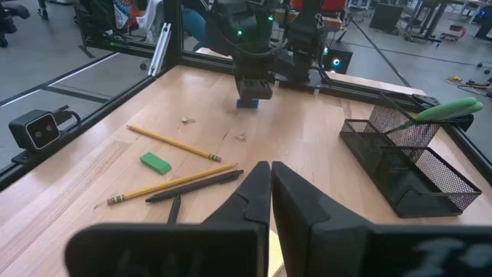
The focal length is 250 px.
The organizer at 417,197 is on the left or the right of the end effector? Reply in plain English. Easy: right.
Left of the end effector or right of it, where's the black pen at 229,176? Reply in plain English. Left for the black pen at 229,176.
how far ahead along the gripper direction is the black pen at 229,176
Reply in plain English. 23.2 cm.
Project the fingertip-to-organizer at 417,197 vector onto the approach axis: how long is it? Reply in plain English. The organizer at 417,197: 19.2 cm.
To aim at the organizer at 417,197, must I shift up or down in what my camera sees? Reply in plain English. Head down to aim at the organizer at 417,197.
